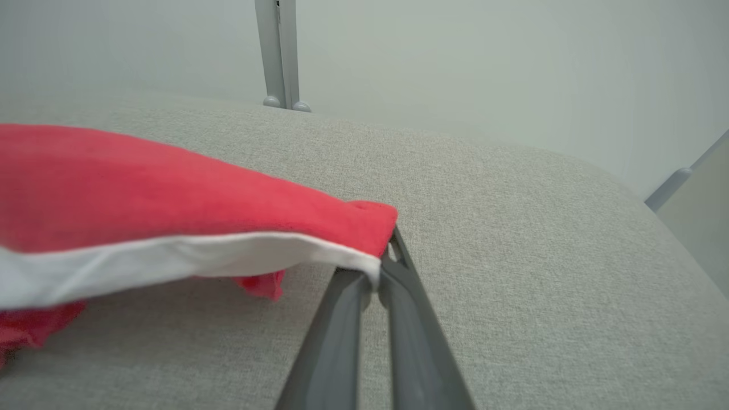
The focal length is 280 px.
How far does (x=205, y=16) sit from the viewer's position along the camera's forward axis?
0.527m

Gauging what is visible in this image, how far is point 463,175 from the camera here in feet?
0.894

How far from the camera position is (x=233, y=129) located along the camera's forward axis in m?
0.279

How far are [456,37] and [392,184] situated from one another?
401 mm

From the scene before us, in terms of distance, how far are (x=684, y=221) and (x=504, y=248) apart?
0.863 metres

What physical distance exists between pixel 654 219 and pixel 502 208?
0.172 m

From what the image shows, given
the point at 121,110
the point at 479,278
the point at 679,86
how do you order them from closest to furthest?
the point at 479,278 < the point at 121,110 < the point at 679,86

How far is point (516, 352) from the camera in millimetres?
153

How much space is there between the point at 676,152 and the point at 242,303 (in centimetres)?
87.9

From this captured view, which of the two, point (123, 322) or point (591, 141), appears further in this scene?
point (591, 141)

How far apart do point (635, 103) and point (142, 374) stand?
2.627ft

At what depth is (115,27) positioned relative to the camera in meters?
0.553

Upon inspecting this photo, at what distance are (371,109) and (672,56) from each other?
21.78 inches

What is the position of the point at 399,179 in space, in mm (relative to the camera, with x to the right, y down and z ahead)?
(30, -22, 253)

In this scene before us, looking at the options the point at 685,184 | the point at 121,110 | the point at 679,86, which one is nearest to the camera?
the point at 121,110

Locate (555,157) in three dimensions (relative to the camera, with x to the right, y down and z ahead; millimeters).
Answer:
(229, -56, 338)

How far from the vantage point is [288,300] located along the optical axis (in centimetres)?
15.8

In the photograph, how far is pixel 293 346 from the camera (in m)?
0.142

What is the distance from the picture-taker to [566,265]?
204 mm

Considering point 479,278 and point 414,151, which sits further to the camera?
point 414,151

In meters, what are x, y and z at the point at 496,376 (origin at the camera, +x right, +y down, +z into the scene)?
(0.067, 0.088, 0.143)

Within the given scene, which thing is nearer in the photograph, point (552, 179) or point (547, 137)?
point (552, 179)

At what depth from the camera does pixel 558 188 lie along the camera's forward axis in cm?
28.1
